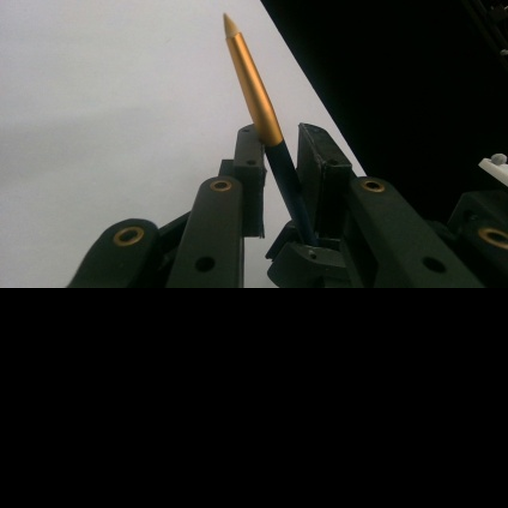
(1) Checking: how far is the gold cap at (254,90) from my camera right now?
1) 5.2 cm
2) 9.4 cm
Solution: 2) 9.4 cm
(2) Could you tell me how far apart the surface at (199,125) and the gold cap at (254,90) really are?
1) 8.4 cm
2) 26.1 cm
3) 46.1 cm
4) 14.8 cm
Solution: 4) 14.8 cm
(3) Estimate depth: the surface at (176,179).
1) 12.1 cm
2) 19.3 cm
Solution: 2) 19.3 cm
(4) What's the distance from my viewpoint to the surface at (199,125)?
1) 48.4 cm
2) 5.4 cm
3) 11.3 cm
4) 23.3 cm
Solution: 4) 23.3 cm
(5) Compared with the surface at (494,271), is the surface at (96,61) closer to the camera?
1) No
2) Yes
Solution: 1) No
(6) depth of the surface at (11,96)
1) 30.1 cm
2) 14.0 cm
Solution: 2) 14.0 cm
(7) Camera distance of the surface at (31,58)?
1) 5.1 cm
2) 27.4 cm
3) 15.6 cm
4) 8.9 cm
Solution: 3) 15.6 cm
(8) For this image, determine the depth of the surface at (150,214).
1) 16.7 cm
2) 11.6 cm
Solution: 1) 16.7 cm
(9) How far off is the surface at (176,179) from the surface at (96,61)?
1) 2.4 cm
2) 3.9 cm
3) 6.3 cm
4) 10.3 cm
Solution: 4) 10.3 cm
